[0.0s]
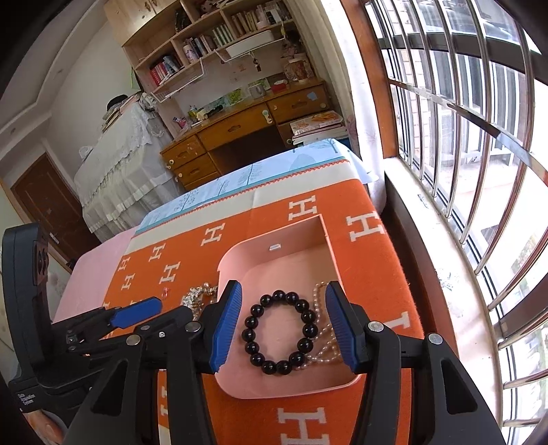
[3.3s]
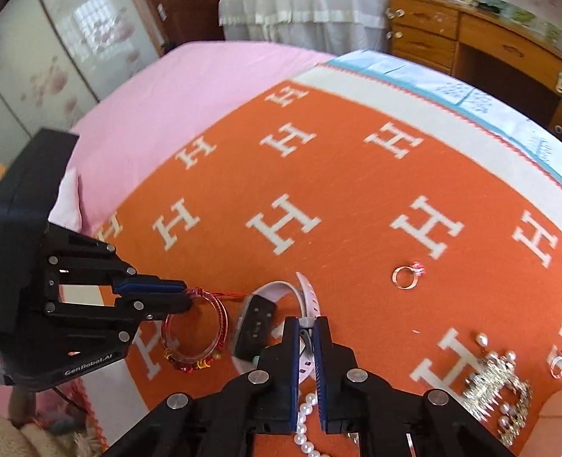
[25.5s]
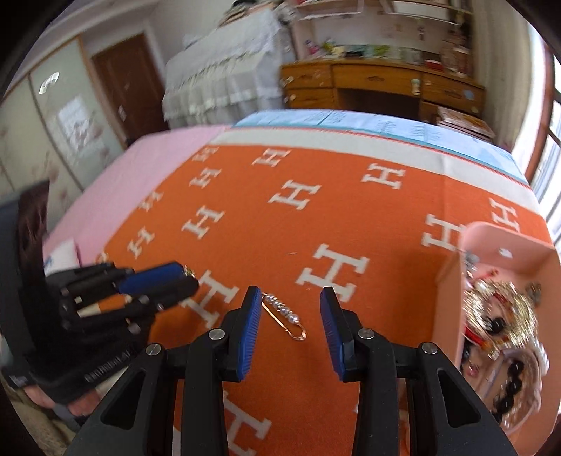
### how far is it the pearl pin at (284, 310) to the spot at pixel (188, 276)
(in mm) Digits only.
83

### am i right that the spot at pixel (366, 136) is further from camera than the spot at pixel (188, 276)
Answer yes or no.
yes

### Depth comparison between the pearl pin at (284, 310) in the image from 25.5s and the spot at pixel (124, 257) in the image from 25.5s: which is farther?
spot at pixel (124, 257) in the image from 25.5s

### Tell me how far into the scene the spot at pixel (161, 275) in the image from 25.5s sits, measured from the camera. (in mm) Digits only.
154

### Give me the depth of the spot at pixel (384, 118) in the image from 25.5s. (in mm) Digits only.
385

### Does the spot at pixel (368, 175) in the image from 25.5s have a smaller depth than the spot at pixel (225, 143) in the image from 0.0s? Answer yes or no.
yes

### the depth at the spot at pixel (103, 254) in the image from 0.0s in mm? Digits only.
957

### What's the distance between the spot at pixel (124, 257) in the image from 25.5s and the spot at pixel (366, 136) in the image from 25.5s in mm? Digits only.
451

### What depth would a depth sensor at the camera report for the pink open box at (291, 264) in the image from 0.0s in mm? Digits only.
280

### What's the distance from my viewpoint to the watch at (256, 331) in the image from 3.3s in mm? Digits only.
159

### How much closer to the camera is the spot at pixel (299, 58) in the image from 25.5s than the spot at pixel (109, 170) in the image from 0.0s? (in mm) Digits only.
232

